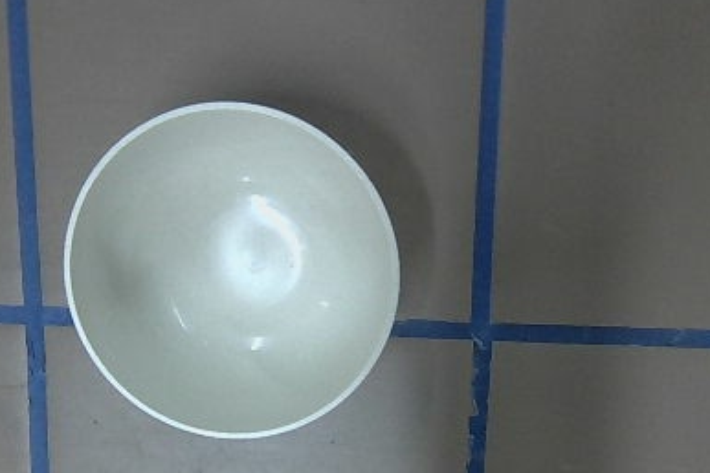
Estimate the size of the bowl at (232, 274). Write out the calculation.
Actual size ≈ 15.1 cm
Edges: (232, 103), (232, 437)
Size in pixels = 437 − 103 = 334 px
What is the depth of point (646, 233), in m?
0.445
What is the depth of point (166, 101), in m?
0.437
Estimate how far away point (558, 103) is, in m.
0.433
